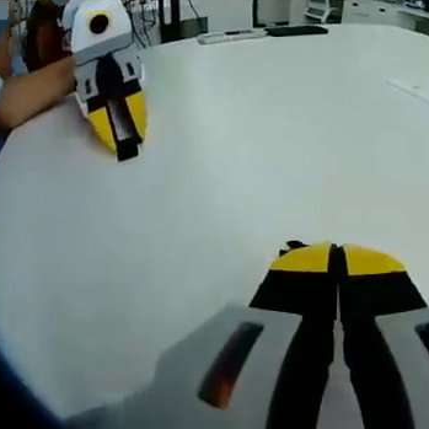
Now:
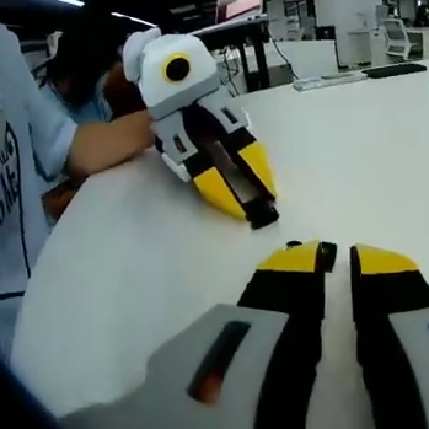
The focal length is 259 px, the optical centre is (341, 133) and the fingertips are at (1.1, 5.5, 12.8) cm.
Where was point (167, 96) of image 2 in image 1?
[88, 45]
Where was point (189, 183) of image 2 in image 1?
[87, 120]
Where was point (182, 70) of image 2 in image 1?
[102, 25]
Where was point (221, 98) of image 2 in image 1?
[130, 53]
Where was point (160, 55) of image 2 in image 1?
[88, 11]
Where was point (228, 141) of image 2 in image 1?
[121, 89]
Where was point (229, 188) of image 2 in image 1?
[111, 126]
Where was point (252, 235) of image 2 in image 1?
[119, 166]
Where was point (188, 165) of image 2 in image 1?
[89, 103]
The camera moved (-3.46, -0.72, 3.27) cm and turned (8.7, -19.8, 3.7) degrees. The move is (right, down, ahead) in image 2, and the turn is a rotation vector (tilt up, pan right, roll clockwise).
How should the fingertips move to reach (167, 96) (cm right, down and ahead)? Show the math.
In image 1: (88, 45)
Lens distortion: too large to triangulate
Depth by eye: about 18.2 cm
Right of the camera: about -14.7 cm
Down from the camera: about -3.1 cm
Offset = (right, down, depth) - fingertips = (-14.7, -3.1, 18.2) - (1.1, 5.5, 12.8) = (-15.8, -8.6, 5.4) cm
Would closing now pinch that exact spot? no
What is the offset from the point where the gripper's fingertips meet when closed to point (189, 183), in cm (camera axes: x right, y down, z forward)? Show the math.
In image 1: (87, 120)
Lens distortion: too large to triangulate
Depth by eye: about 22.5 cm
Right of the camera: about -15.3 cm
Down from the camera: about 5.1 cm
Offset = (right, down, depth) - fingertips = (-15.3, 5.1, 22.5) - (1.1, 5.5, 12.8) = (-16.4, -0.4, 9.7) cm
Would closing now pinch that exact spot? no
